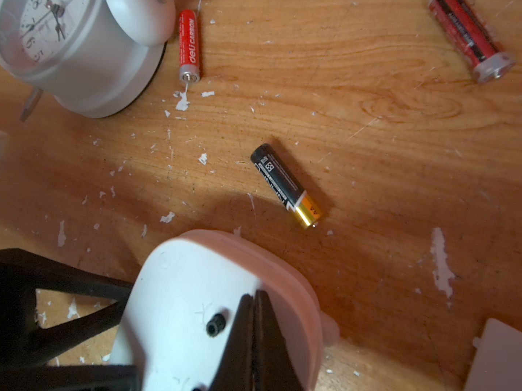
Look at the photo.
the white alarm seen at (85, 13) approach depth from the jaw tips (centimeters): 10.1
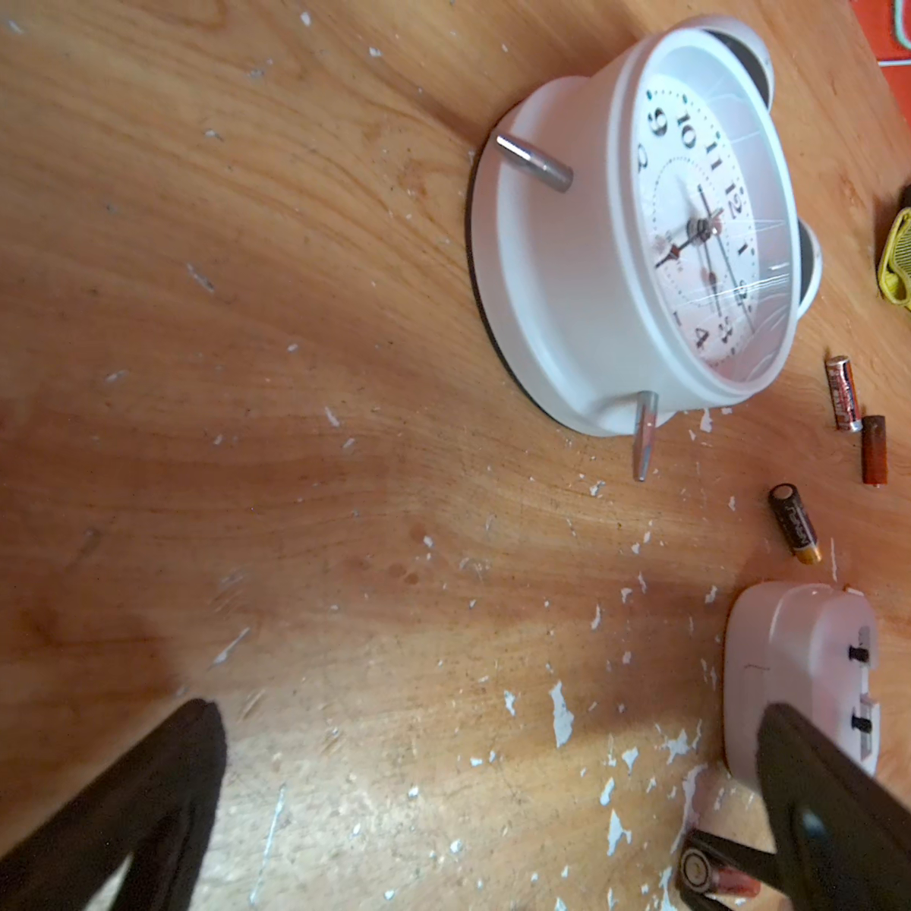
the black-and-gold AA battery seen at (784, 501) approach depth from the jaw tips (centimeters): 16.8
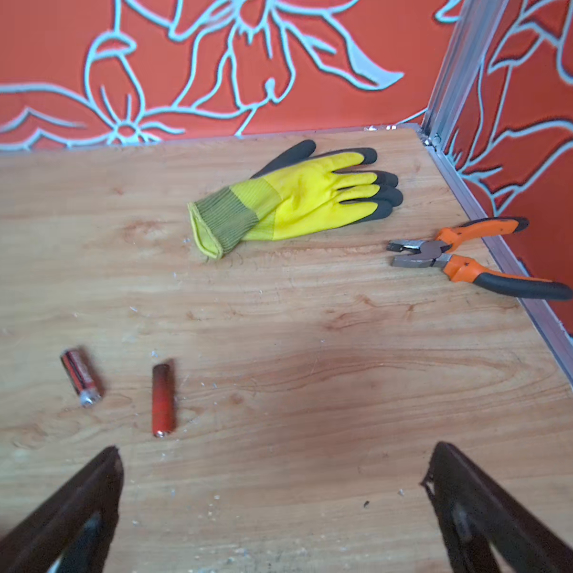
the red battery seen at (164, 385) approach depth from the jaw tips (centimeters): 12.5
